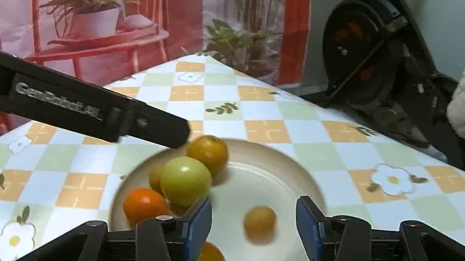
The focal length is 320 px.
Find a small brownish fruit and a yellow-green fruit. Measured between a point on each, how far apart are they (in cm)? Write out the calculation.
Small brownish fruit: at (260, 223), depth ≈ 26.1 cm
Yellow-green fruit: at (185, 181), depth ≈ 27.5 cm
Gap in the image plane ≈ 7.5 cm
Depth gap = 27.5 - 26.1 = 1.4 cm
Total distance = √(gap in the image plane² + depth gap²) = √(7.5² + 1.4²) = 7.6 cm
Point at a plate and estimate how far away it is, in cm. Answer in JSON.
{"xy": [289, 172], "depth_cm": 32.5}
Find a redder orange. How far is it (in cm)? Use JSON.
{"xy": [145, 205], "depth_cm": 25.8}
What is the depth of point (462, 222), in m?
0.286
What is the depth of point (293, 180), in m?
0.320
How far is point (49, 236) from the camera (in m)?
0.255
